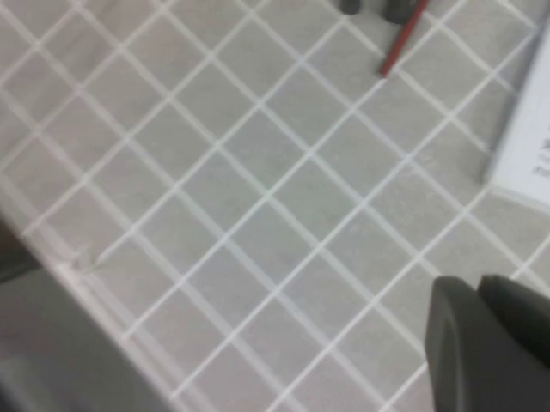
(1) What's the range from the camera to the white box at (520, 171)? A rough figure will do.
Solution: 0.31 m
